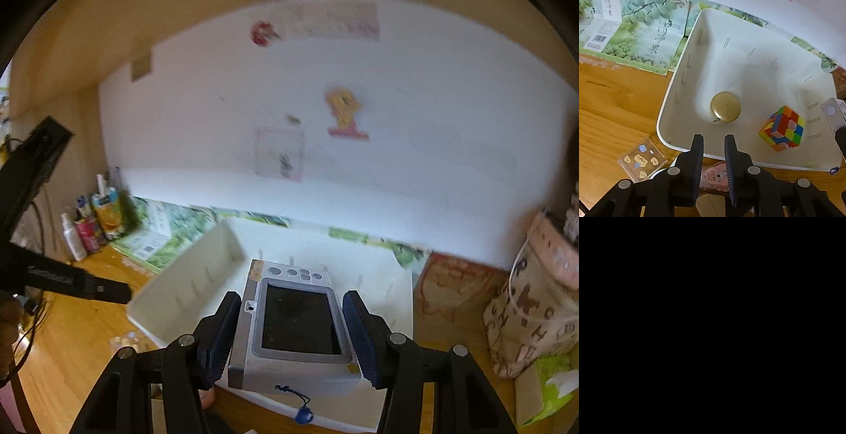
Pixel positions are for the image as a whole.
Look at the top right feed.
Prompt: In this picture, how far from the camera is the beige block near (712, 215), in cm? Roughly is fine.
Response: 20 centimeters

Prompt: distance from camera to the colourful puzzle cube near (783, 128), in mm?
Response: 243 millimeters

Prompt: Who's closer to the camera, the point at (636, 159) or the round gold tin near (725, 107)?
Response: the point at (636, 159)

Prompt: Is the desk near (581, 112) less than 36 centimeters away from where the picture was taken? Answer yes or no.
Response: yes

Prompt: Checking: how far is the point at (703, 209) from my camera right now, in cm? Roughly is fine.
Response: 20 centimeters

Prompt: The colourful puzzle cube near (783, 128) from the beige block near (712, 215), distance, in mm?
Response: 174 millimeters

